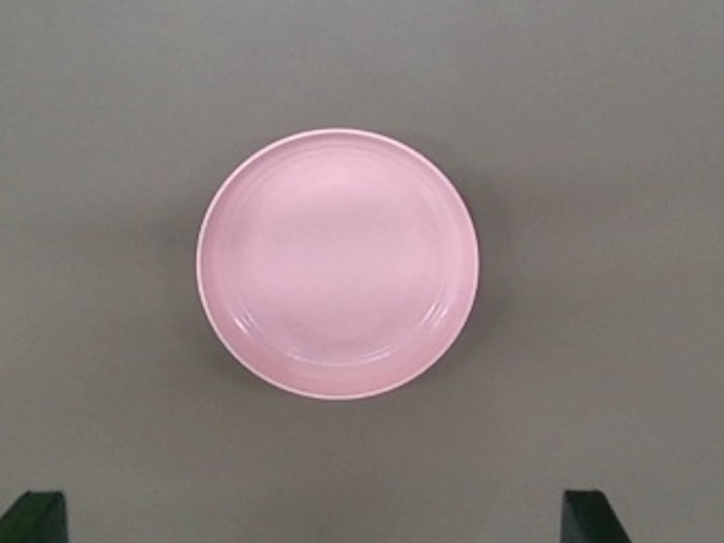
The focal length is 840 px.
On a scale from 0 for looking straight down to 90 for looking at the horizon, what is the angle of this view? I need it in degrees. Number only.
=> 17
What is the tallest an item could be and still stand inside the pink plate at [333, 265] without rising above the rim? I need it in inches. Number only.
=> 0.8
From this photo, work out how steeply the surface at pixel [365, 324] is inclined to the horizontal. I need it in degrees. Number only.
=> 5
